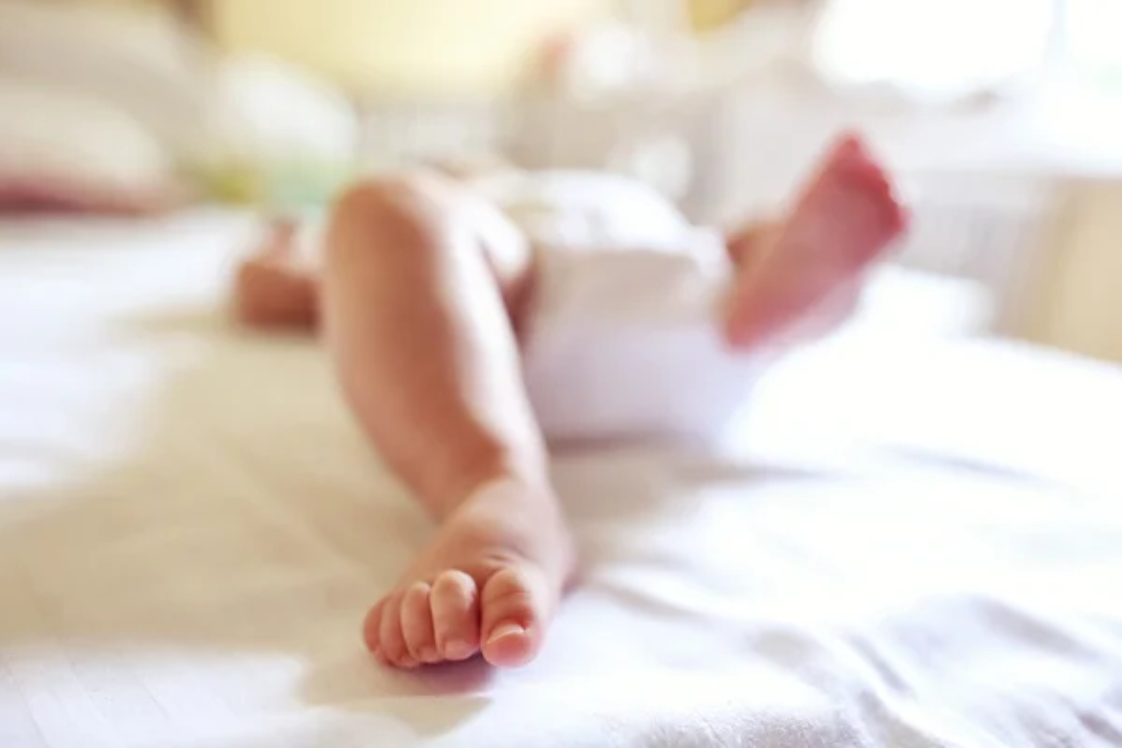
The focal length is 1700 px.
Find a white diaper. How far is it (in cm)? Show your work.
Pixel: (623, 311)
Edges: (556, 172), (681, 436)
Size in pixels = √((681 - 556)² + (436 - 172)²) = 292 px
True size ≈ 13.0 cm
Depth = focal length · true size / size in pixels = 1700 · 13.0 / 292 = 75.7 cm
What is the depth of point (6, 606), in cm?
56.3
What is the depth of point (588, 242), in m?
0.776
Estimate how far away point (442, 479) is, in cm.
62.4
